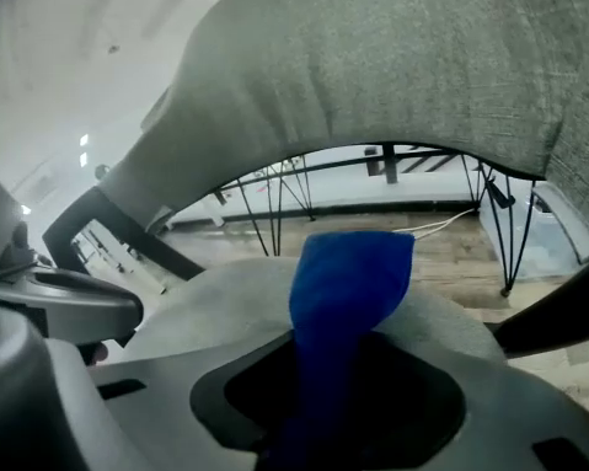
Which is nearer to us in this shot, the spot at pixel column 219, row 170 or the blue cloth seen at column 343, row 295? The blue cloth seen at column 343, row 295
Depth-wise, the spot at pixel column 358, row 316 or the seat seen at column 215, row 295: which comes first? The spot at pixel column 358, row 316
Estimate depth: the spot at pixel column 176, row 132. 9.2in
